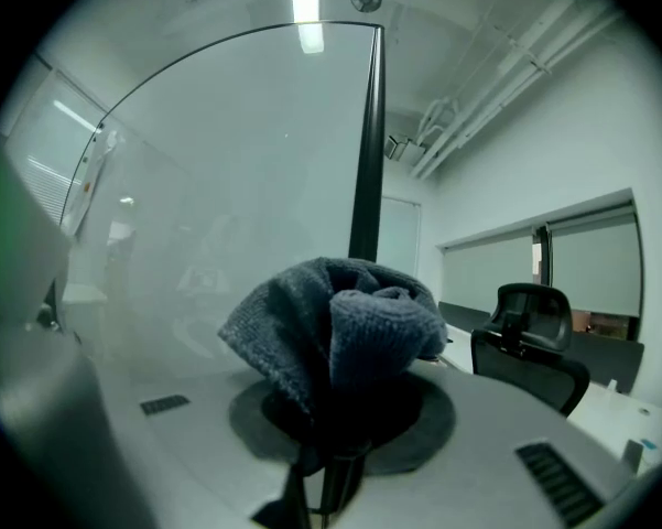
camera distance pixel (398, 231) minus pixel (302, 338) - 7 ft
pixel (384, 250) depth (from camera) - 7 ft
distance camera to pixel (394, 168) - 7 ft
